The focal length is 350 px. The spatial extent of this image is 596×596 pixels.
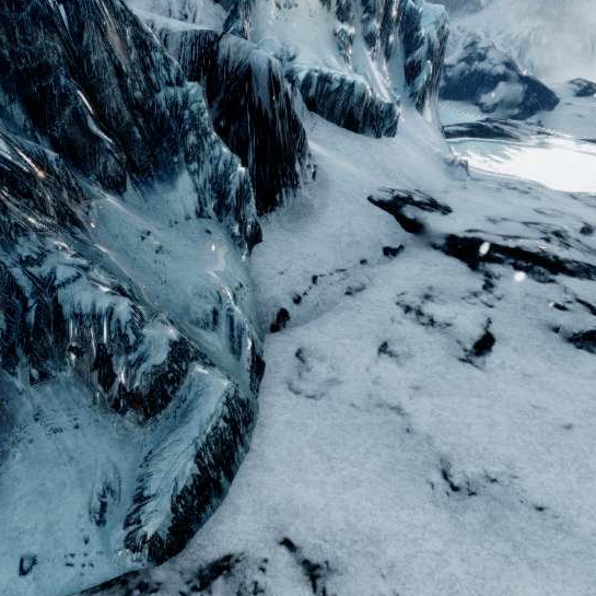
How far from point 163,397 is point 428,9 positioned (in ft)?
74.1

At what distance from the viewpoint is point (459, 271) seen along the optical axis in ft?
23.4

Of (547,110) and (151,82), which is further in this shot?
(547,110)

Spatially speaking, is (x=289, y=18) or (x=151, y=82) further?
(x=289, y=18)

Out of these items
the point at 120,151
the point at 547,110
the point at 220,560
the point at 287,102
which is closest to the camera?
the point at 220,560

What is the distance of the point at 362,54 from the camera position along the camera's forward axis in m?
13.8

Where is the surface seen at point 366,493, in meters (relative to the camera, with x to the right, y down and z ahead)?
(0.70, 2.00, 3.53)

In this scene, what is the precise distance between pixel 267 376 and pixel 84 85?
4.11 m

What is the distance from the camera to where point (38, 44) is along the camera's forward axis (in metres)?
3.74

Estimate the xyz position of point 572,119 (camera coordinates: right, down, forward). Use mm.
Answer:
(27009, -17509, 34497)

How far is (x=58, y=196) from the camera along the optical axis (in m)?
3.58

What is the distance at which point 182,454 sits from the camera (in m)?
2.97

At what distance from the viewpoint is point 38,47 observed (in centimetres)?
374

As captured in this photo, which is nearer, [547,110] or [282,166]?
[282,166]

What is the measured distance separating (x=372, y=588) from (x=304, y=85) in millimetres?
11421

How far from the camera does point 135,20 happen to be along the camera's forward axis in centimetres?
458

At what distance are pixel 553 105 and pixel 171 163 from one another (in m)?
45.3

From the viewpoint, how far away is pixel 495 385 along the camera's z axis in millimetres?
4805

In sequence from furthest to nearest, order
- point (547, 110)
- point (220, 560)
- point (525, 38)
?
point (525, 38) > point (547, 110) > point (220, 560)

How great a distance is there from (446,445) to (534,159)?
79.6 ft

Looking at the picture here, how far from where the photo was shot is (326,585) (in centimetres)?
284

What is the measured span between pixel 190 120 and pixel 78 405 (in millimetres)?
3985

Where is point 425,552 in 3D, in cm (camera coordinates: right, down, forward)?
(117, 232, 315)
